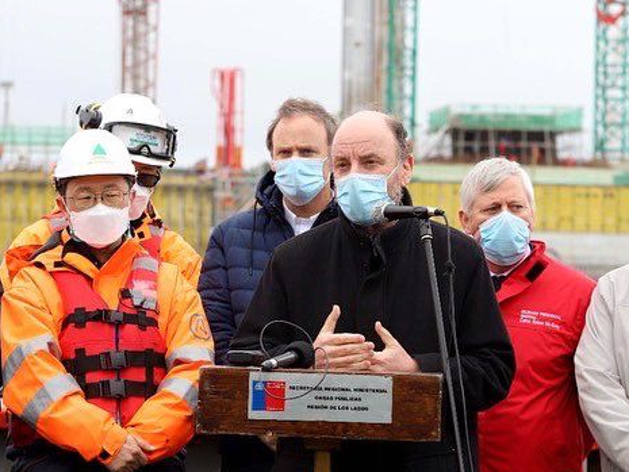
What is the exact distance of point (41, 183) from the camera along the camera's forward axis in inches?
2648

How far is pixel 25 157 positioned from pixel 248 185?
1201 cm

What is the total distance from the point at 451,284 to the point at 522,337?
1.21m

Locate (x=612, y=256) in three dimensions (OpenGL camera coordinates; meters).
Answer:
(15.33, -1.04, -74.93)

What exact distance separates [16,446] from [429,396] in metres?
1.82

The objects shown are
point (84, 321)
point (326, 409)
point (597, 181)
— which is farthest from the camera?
point (597, 181)

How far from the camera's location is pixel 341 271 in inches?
187

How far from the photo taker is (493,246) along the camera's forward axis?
5.80 m

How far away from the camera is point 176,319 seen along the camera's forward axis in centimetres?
527

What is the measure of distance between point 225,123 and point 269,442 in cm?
6668

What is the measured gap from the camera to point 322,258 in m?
4.82

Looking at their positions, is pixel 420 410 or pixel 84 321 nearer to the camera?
pixel 420 410

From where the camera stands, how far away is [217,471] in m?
6.54

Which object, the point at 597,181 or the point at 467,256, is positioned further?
the point at 597,181

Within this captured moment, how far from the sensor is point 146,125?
607cm

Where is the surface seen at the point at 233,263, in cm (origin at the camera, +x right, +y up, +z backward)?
(-32, -11, -571)

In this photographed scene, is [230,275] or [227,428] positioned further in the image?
[230,275]

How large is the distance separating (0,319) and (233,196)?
60.6 m

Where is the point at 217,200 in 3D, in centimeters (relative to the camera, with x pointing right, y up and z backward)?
(-449, 162, -6651)

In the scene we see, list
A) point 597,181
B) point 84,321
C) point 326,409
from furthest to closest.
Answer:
point 597,181, point 84,321, point 326,409

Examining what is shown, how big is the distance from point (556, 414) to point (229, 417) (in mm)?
1839

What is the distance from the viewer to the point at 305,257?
15.9 feet

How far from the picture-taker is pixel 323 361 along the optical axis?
4317 mm
